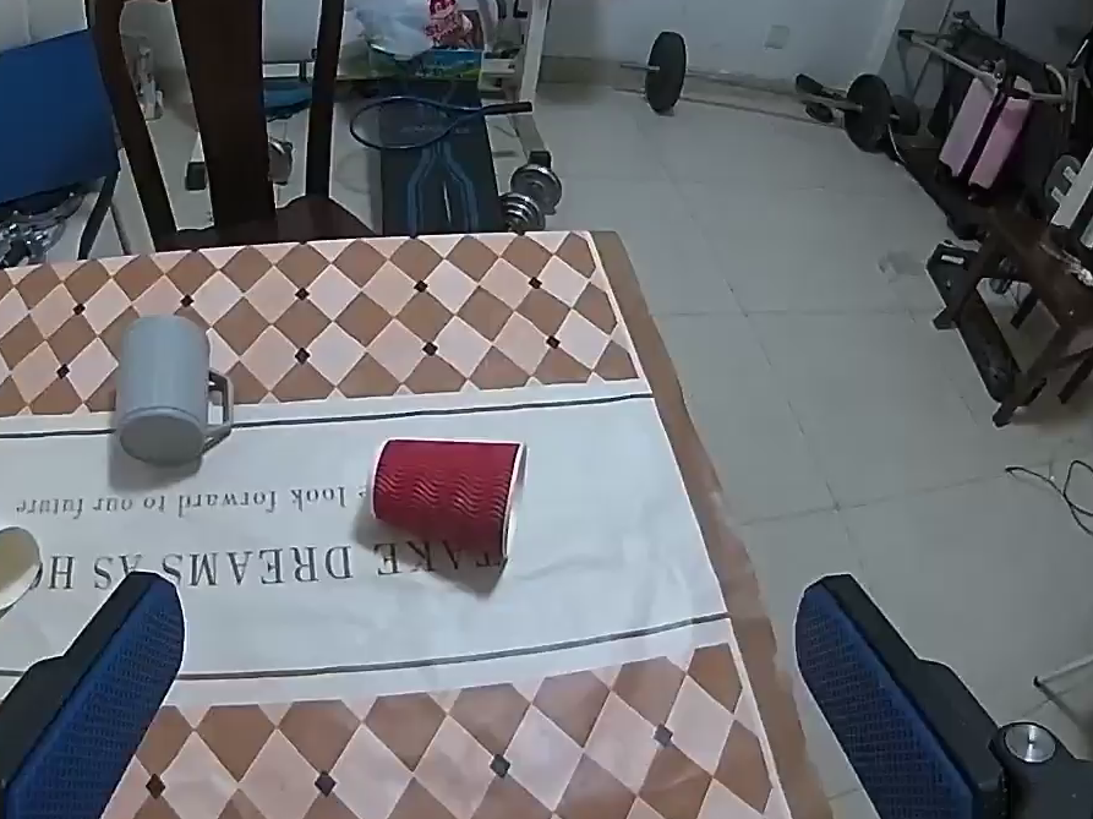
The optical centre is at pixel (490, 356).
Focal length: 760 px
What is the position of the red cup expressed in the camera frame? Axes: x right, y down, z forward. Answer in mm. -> [-29, 98, 551]
